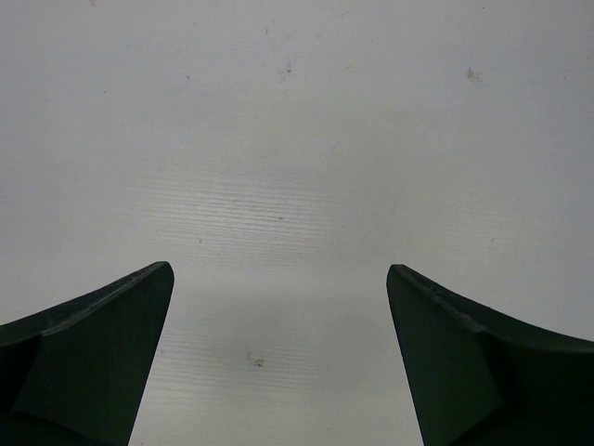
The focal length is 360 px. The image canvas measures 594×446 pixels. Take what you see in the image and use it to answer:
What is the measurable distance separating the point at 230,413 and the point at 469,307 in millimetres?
277

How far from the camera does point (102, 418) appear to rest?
0.314 ft

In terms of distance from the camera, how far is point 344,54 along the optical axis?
35.7 centimetres

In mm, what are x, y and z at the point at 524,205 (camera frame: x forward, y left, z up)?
(365, -235, 24)

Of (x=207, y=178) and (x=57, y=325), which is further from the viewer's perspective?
(x=207, y=178)

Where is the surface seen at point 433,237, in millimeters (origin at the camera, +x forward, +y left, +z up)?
(350, -136, -8)

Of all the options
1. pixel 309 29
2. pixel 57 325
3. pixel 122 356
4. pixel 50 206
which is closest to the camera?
pixel 57 325

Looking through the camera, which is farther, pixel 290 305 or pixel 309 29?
pixel 309 29

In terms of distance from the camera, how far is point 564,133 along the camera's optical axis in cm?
37.8

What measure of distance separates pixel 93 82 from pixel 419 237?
336 mm

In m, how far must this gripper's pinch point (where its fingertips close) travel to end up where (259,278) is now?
0.182

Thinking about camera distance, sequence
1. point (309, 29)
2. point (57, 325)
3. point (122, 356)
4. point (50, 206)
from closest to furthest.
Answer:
point (57, 325)
point (122, 356)
point (50, 206)
point (309, 29)

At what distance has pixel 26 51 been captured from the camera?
322 mm

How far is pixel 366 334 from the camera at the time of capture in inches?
13.14

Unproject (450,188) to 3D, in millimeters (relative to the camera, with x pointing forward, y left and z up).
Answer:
(357, -156, 40)

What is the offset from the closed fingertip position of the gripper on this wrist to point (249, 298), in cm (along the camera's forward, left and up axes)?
(17.5, 3.4, -4.5)

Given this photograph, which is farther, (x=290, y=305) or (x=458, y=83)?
(x=458, y=83)

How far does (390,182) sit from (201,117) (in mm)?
188

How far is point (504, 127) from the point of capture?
1.214 ft

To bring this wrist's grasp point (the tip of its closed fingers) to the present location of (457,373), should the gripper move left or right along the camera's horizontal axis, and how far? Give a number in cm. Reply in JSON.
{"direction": "right", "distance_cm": 4.6}

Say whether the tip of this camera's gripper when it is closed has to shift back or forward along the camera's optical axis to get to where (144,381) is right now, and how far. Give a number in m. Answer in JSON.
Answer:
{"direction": "back", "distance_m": 0.027}

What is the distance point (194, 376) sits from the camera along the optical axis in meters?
0.313

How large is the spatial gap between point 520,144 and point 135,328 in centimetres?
40.1

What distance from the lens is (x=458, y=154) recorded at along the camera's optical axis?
36.1 cm

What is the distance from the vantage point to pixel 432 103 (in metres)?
0.363

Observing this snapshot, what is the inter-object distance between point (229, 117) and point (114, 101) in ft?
0.343

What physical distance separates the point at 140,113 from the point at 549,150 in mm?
410
